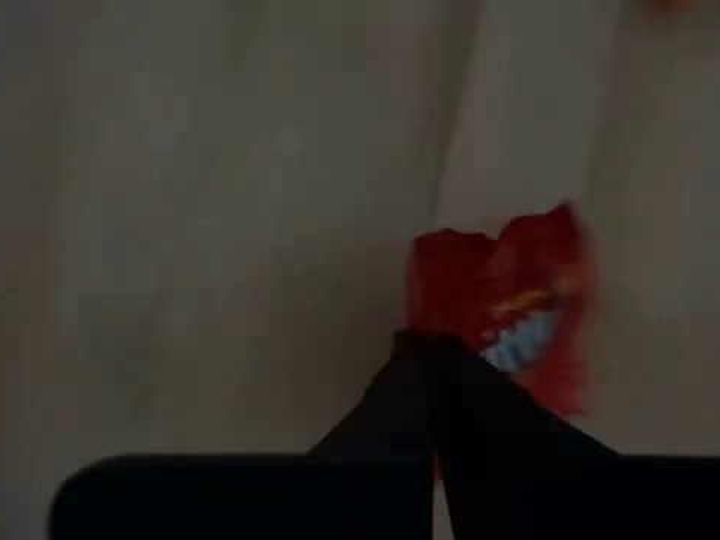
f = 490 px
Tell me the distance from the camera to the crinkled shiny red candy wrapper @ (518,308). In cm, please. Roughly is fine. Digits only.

12

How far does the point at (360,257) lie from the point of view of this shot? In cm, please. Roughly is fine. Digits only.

14

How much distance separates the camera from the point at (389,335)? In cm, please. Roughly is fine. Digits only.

14

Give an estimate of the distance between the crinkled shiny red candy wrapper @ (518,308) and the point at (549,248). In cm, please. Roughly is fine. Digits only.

2

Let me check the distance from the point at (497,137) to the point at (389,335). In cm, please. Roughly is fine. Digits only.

7

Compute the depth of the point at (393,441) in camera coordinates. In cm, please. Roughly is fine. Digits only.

6

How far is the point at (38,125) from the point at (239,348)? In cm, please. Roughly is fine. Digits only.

8

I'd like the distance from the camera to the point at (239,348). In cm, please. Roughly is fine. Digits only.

14

